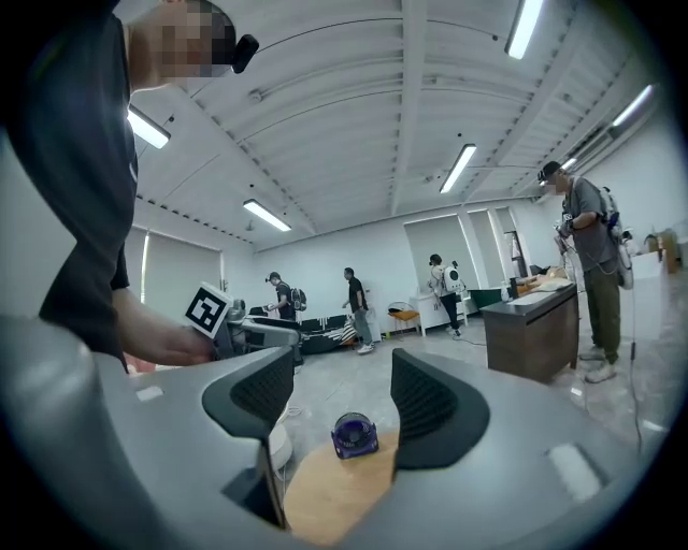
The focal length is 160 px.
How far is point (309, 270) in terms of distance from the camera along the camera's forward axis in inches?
152.99

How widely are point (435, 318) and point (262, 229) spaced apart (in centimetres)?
411.4

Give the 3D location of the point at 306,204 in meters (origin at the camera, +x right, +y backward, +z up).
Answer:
(-0.661, -2.860, 1.219)

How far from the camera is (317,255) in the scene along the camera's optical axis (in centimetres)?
389.8

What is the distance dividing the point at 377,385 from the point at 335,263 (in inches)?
105.58

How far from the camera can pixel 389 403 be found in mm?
1224

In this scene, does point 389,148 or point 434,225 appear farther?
point 434,225

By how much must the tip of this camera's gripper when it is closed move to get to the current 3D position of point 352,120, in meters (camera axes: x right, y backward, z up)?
(0.109, -1.263, 1.650)

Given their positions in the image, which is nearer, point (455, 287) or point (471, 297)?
point (455, 287)

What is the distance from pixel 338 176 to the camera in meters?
2.269

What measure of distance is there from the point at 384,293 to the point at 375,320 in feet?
2.050

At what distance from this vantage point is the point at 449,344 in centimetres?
211.2

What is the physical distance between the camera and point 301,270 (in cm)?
392.4

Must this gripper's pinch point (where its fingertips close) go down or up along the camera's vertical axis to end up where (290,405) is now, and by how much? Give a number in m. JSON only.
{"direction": "down", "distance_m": 1.394}

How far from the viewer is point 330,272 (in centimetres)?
377.0

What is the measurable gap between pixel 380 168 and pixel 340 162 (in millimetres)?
642

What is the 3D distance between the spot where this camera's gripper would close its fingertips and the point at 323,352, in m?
3.341

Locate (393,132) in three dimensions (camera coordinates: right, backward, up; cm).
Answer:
(62.0, -156.3, 165.9)

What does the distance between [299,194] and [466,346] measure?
3.491m

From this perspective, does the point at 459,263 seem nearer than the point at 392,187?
No

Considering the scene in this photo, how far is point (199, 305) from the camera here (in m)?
0.190

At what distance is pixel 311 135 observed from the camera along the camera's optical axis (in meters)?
1.486

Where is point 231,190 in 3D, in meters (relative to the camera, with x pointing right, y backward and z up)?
(-1.650, -2.002, 1.185)

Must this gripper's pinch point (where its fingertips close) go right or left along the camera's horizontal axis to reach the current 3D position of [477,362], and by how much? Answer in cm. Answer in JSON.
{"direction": "right", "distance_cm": 154.8}

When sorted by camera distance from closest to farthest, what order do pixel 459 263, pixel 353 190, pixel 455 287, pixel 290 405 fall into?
pixel 290 405 < pixel 455 287 < pixel 353 190 < pixel 459 263

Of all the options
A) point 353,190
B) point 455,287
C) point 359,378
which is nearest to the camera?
point 359,378

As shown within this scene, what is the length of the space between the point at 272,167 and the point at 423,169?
2.315 metres
